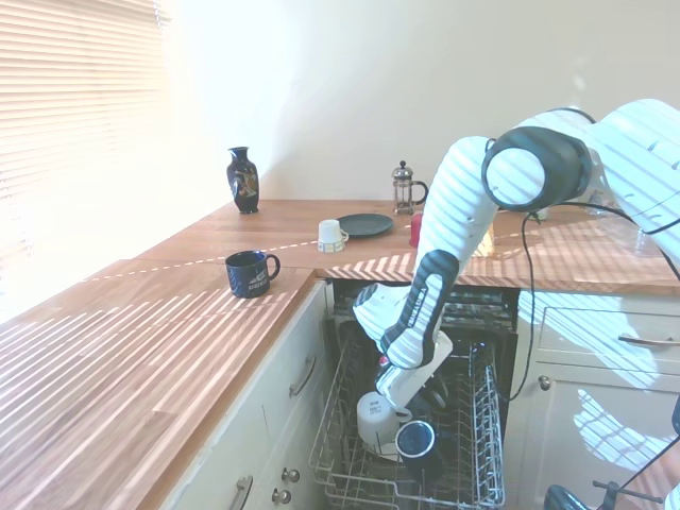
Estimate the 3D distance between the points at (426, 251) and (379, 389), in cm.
36.6
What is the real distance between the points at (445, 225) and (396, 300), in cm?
22.5
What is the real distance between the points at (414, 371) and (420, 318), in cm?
25.5
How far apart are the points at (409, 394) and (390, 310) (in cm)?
20.7
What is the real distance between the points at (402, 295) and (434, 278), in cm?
16.0
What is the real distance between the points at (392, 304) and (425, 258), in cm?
19.1
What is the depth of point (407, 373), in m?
0.908
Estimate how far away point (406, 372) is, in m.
0.904
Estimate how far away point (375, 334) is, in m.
0.858
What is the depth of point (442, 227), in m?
0.662
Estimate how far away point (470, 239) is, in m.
0.660
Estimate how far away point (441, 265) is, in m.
0.660
